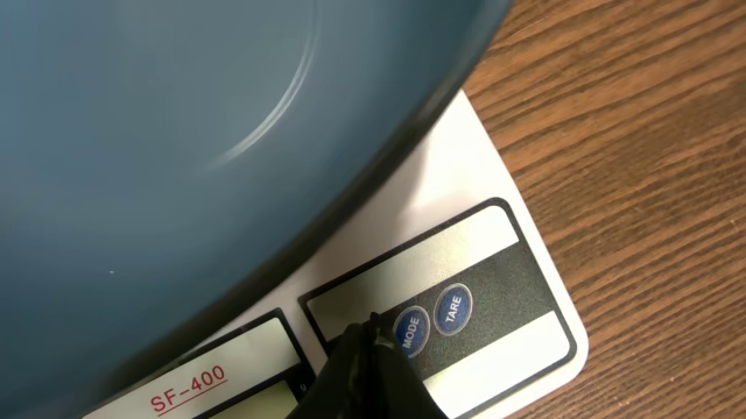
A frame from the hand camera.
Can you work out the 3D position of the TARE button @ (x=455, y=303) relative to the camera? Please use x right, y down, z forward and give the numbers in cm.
2.4, 2.8, 11.3

